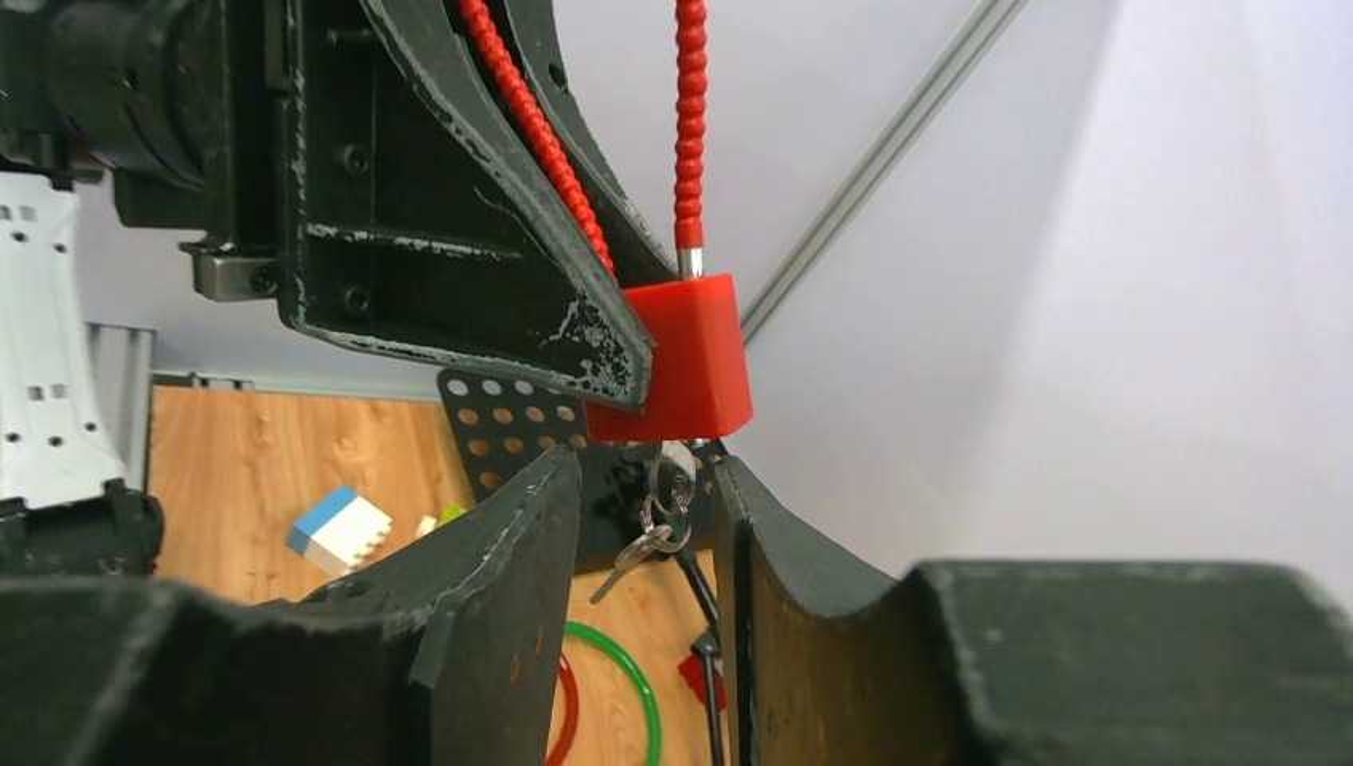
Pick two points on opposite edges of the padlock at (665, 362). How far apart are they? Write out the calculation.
True size ≈ 3.0 cm
Endpoints: (660, 284), (670, 439)
Size in pixels = √((670 − 660)² + (439 − 284)²) = 155 px
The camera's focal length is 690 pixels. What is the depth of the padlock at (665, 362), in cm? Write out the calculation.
Distance = focal length × true size ÷ size in pixels = 690 × 3.0 ÷ 155 = 13.4 cm
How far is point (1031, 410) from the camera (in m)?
0.737
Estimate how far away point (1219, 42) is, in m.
0.638
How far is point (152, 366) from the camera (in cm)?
66.8
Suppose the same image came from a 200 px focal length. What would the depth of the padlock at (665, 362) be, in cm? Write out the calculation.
Distance = focal length × true size ÷ size in pixels = 200 × 3.0 ÷ 155 = 3.9 cm
